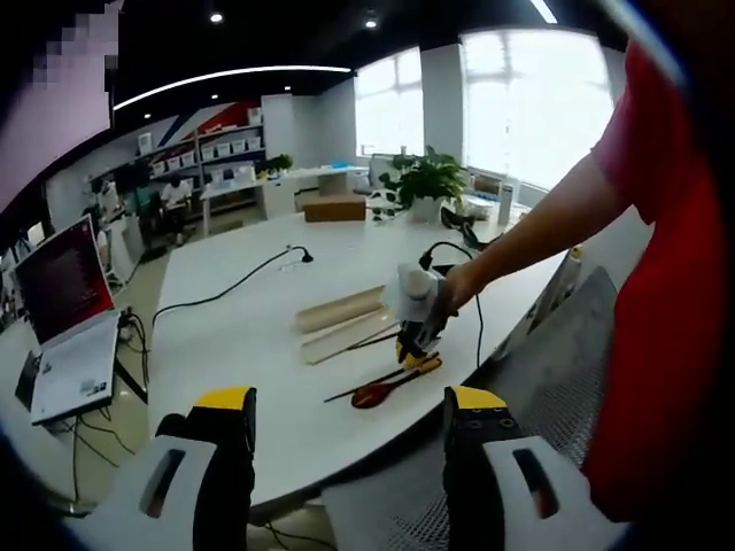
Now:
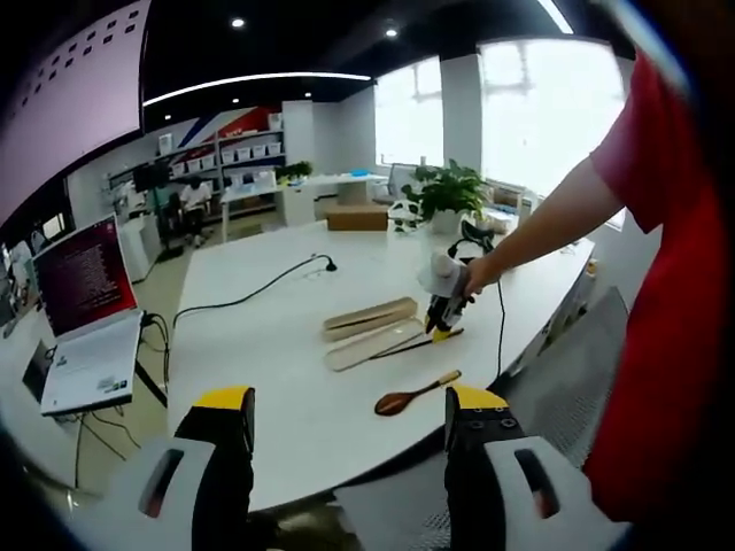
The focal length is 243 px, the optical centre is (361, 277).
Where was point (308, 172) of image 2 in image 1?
[287, 166]
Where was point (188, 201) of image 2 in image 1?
[169, 200]
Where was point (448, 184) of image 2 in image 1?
[426, 171]
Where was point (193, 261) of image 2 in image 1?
[171, 259]
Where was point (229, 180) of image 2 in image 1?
[209, 177]
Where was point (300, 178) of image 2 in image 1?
[279, 172]
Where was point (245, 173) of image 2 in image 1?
[225, 169]
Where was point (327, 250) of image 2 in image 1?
[304, 242]
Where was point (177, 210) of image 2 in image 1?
[158, 209]
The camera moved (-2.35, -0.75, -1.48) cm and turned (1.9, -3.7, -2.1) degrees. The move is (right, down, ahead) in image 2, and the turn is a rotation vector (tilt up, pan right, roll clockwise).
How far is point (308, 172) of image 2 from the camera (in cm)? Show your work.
Match in image 1: (287, 166)
Lens distortion: too large to triangulate
Depth by eye ≈ 337.5 cm
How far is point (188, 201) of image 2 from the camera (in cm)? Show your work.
Match in image 1: (169, 200)
Lens distortion: too large to triangulate
Depth by eye ≈ 369.6 cm
